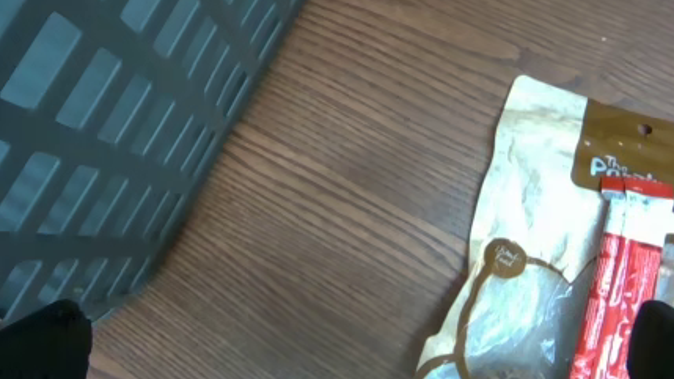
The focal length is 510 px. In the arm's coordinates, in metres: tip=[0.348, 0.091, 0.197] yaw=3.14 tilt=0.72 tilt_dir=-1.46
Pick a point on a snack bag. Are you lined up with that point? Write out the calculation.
Snack bag: pixel (574, 140)
Going straight down, the gripper lands at: (382, 300)
Error right in the picture: about 0.111 m
Error up in the picture: about 0.088 m
Picture right, in the arm's axes = (cos(yaw), sin(yaw)) = (cos(3.14), sin(3.14)) = (-1.000, 0.002)
Picture up, in the arm's axes = (-sin(yaw), cos(yaw)) = (-0.002, -1.000)
Move = error right * picture right + error up * picture up = 0.111 * (-1.000, 0.002) + 0.088 * (-0.002, -1.000) = (-0.111, -0.088) m
Target = tip + move = (0.348, 0.091) + (-0.111, -0.088) = (0.237, 0.003) m
Distance to move = sqrt((-0.111)^2 + (-0.088)^2) = 0.142 m
Lined up (within 0.02 m)? 0.142 >= 0.02, so no
